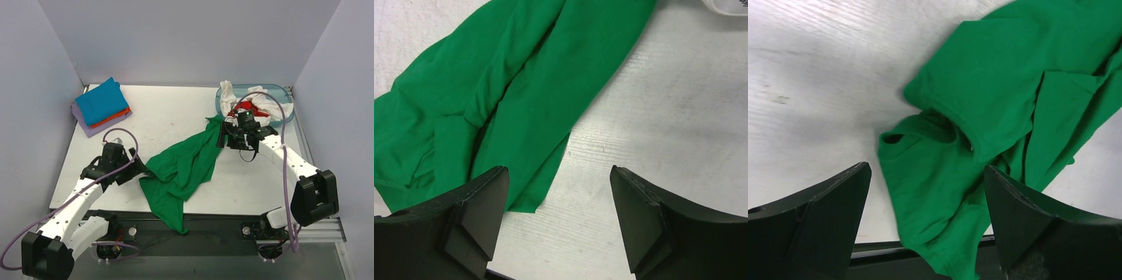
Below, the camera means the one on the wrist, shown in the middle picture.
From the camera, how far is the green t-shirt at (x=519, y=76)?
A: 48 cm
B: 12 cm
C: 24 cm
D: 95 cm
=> C
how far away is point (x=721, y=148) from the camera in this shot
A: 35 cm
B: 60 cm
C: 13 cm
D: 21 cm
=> D
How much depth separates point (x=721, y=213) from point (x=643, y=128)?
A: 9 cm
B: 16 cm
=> B
